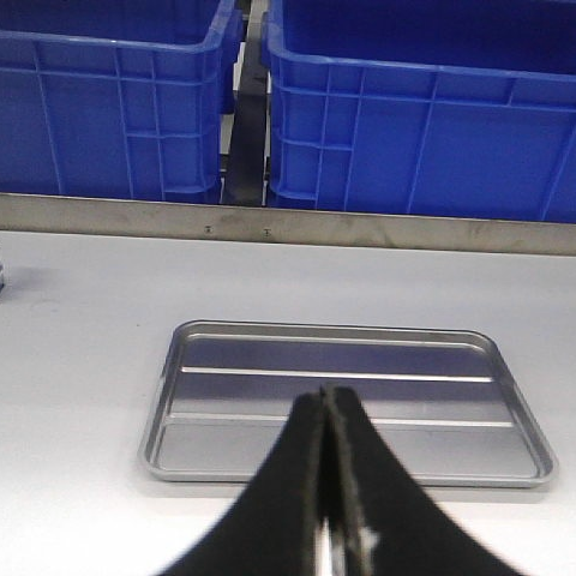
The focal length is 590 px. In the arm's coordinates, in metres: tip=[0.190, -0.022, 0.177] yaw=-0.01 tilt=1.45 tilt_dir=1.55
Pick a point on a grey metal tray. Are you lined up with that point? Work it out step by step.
Grey metal tray: at (439, 406)
Going straight down, the gripper lands: below the picture
Error right in the picture ≈ 0.085 m
Error up in the picture ≈ 0.219 m
Picture right, in the arm's axes = (cos(yaw), sin(yaw)) = (cos(-0.01), sin(-0.01)) = (1.000, -0.010)
Picture up, in the arm's axes = (-sin(yaw), cos(yaw)) = (0.010, 1.000)
Move = error right × picture right + error up × picture up = 0.085 × (1.000, -0.010) + 0.219 × (0.010, 1.000) = (0.087, 0.218) m
Goal = tip + move = (0.190, -0.022) + (0.087, 0.218) = (0.277, 0.196) m
Distance to move = √(0.087² + 0.218²) = 0.235 m
Lined up (within 0.02 m)? 0.235 ≥ 0.02, so no
